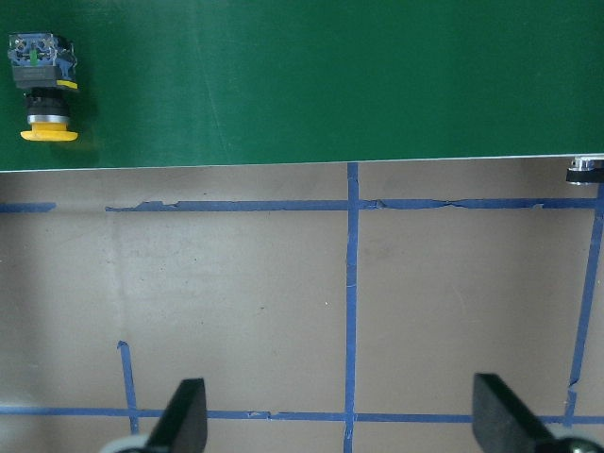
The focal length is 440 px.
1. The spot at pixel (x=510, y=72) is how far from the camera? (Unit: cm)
32.8 cm
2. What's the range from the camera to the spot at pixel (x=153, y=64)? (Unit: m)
0.339 m
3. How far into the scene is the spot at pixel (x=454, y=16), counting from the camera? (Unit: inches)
12.7 in
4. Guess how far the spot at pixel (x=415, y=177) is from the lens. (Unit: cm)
42.2 cm
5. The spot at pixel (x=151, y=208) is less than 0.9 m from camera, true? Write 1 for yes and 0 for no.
1
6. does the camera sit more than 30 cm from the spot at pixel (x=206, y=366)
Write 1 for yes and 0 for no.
1
